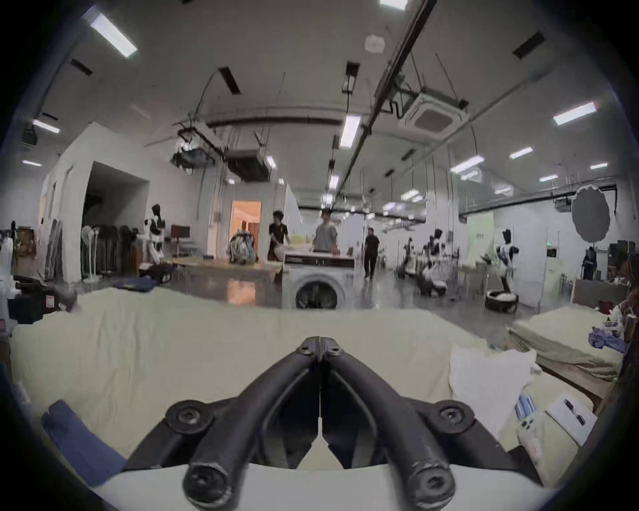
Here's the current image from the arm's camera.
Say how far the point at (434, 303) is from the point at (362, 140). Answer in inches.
160.5 in
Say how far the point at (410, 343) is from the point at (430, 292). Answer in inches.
149.1 in
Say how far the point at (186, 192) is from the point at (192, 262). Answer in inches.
215.6 in
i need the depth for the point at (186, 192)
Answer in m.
5.012 m
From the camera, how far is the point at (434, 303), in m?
3.287 m
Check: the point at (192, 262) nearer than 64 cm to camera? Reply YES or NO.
NO
